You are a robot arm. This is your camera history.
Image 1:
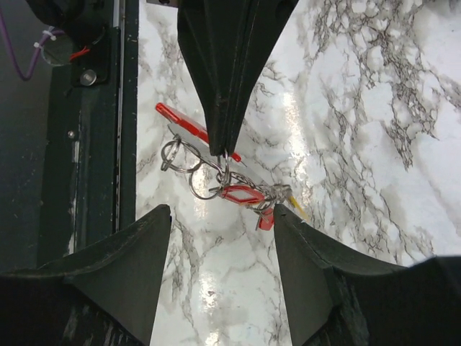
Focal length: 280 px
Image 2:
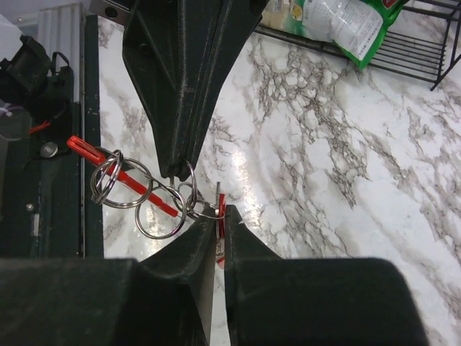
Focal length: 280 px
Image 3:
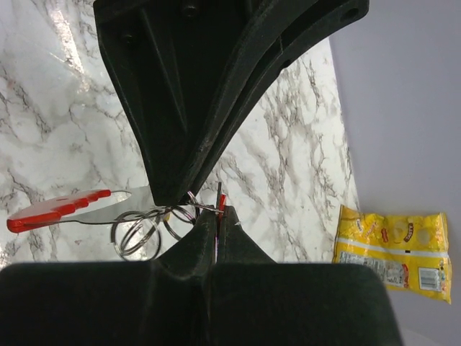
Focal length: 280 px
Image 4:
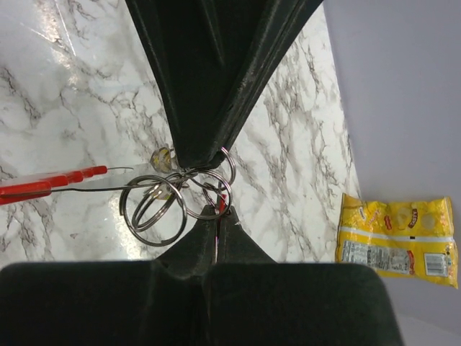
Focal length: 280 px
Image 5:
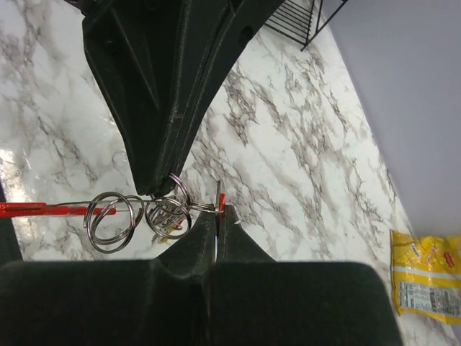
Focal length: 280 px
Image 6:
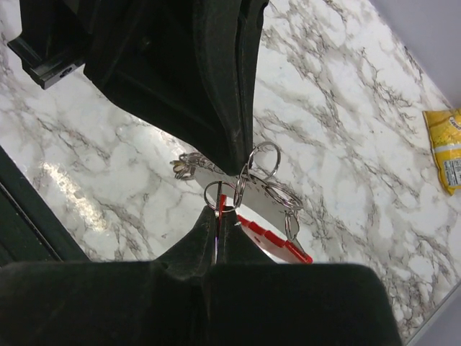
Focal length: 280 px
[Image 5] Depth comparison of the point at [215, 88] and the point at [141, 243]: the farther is the point at [141, 243].
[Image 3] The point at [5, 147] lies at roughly 35 cm from the camera.
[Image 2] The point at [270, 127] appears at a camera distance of 49 cm.
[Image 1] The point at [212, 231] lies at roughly 39 cm from the camera.
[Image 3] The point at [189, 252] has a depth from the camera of 9 cm.
